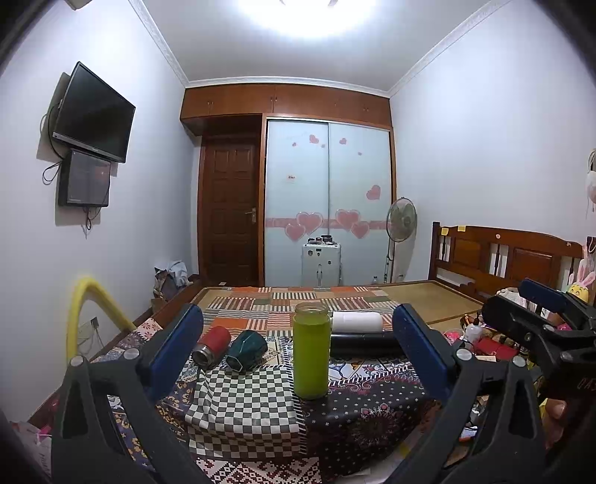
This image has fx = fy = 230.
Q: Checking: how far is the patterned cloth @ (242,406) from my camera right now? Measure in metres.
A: 0.313
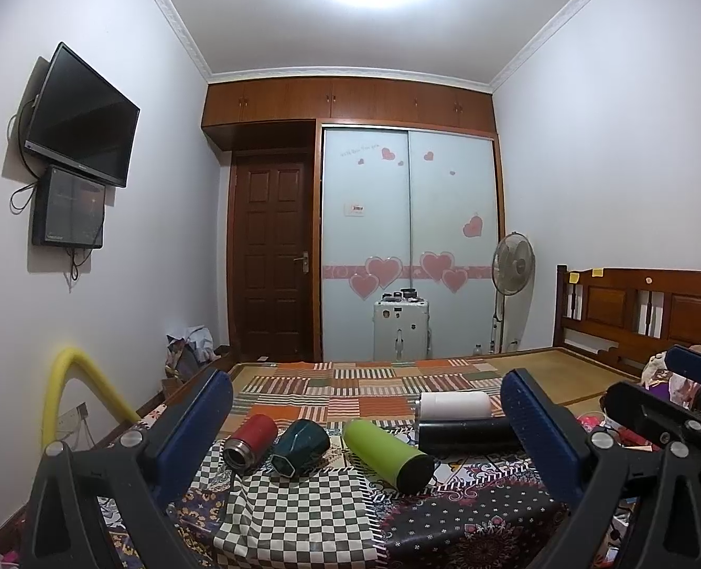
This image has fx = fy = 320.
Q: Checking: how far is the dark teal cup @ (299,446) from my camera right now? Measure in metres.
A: 0.429
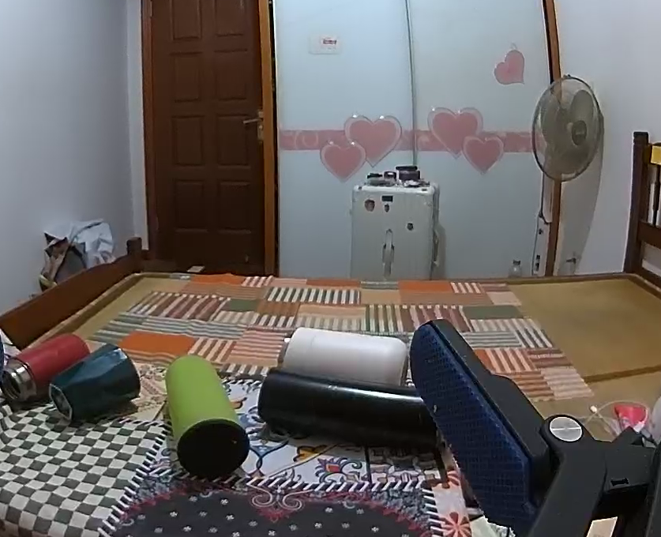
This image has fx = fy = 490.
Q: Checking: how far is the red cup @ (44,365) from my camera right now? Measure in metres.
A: 0.498
